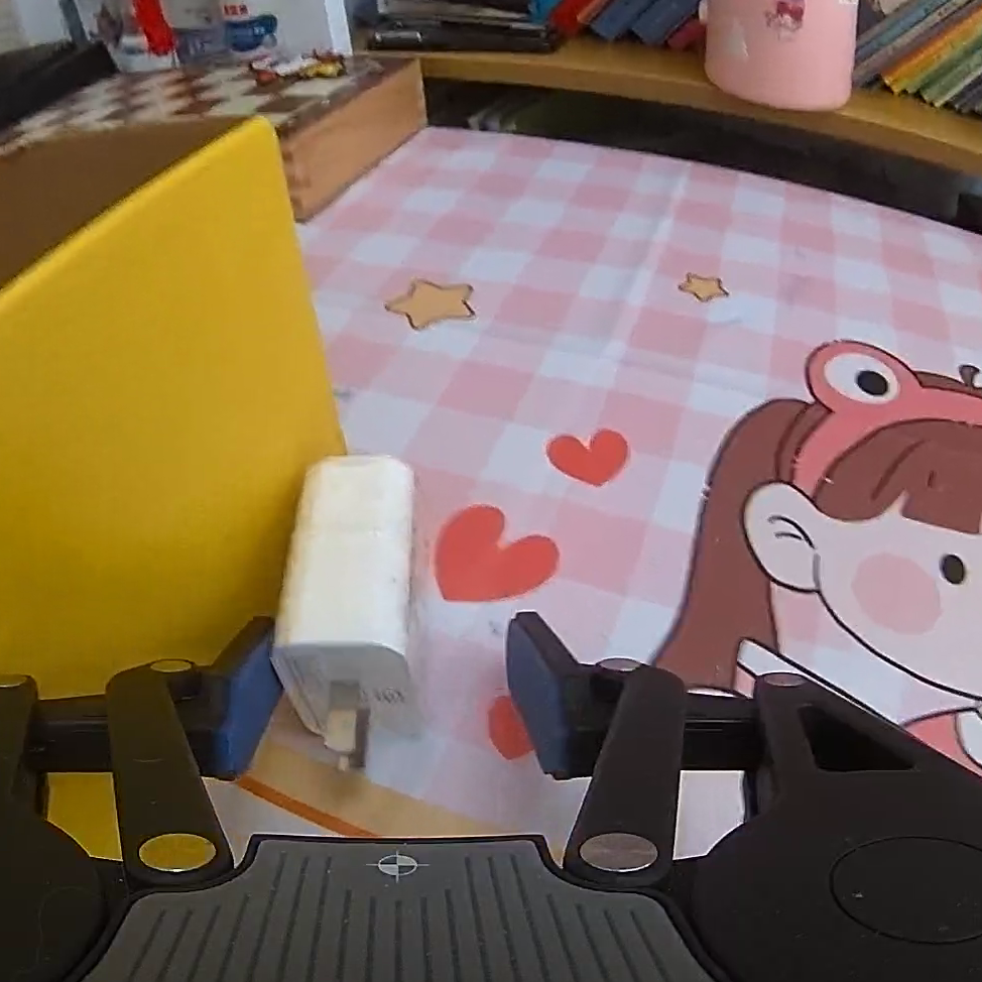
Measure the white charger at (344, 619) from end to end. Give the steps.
True size ≈ 6.9 cm
Edges: (341, 457), (348, 766)
Size in pixels = √((348 − 341)² + (766 − 457)²) = 309 px
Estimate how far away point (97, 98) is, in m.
0.460
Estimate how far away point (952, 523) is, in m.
0.183
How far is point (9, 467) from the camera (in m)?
0.102
